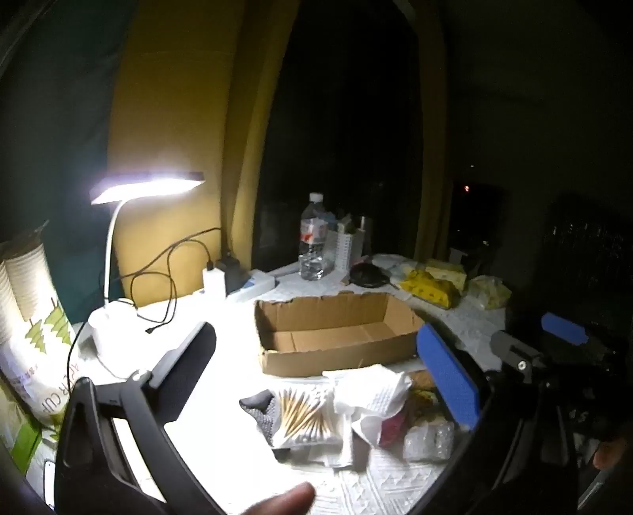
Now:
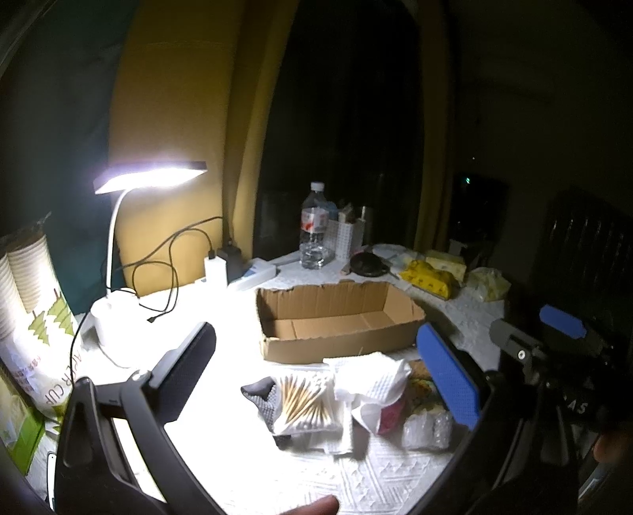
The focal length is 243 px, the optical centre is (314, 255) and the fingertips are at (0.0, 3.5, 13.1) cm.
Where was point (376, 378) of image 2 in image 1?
[376, 391]
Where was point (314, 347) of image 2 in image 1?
[313, 359]
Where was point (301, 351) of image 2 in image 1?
[300, 364]
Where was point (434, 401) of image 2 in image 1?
[435, 411]
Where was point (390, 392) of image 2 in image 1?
[391, 404]
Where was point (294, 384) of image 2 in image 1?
[293, 397]
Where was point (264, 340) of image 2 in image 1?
[262, 353]
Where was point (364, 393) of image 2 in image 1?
[364, 406]
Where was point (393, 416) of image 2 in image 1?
[394, 429]
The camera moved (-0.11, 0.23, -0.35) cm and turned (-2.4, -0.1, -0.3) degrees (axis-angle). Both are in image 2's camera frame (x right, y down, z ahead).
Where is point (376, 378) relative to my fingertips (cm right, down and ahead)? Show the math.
Match in image 1: (376, 391)
Lens distortion: too large to triangulate
Depth by eye ≈ 23.5 cm
Right of the camera ≈ 6.7 cm
Down from the camera ≈ 13.4 cm
Offset = (right, down, depth) - fingertips = (6.7, 13.4, 23.5) - (0.0, 3.5, 13.1) = (6.7, 9.9, 10.4) cm
Between the fingers? no
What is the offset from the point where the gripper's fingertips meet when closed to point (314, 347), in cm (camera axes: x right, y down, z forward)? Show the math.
Match in image 1: (313, 359)
Lens distortion: small
Corrected for the turn = (313, 359) rotated by (2.4, 0.1, 0.3) degrees = (313, 347)
Disparity in x = 313 - 314 = -1 px, too small to triangulate
Depth by eye ≈ 31.0 cm
Right of the camera ≈ -0.1 cm
Down from the camera ≈ 12.3 cm
Offset = (right, down, depth) - fingertips = (-0.1, 12.3, 31.0) - (0.0, 3.5, 13.1) = (-0.1, 8.8, 17.9) cm
Between the fingers? no
